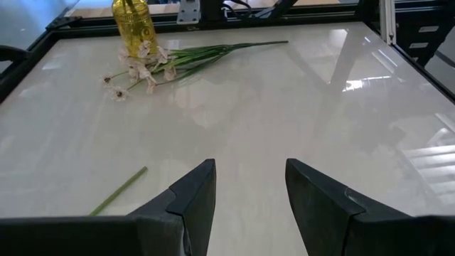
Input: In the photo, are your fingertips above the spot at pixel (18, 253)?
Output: Yes.
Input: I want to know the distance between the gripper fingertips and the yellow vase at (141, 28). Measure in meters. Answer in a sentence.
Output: The distance from the fingertips to the yellow vase at (141, 28) is 0.409 m.
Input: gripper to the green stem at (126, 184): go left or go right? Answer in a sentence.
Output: The side of the gripper that the green stem at (126, 184) is on is the left.
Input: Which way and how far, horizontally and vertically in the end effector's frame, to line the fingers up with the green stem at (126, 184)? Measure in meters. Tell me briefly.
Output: Shift 0.132 m left and 0.098 m down.
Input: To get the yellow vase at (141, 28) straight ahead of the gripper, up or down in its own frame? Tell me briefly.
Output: The gripper should go up.
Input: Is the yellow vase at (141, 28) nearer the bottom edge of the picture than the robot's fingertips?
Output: No.
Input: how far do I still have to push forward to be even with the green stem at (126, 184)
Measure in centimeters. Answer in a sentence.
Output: The fingertips would draw level with the green stem at (126, 184) after a forward move of 13.5 cm.
